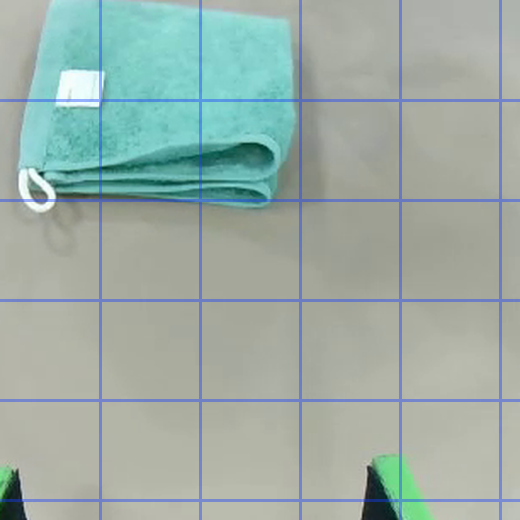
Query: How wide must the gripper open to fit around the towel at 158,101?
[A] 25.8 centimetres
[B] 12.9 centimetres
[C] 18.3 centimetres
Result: [C] 18.3 centimetres
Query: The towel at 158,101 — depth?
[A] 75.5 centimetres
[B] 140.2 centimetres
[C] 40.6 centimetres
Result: [C] 40.6 centimetres
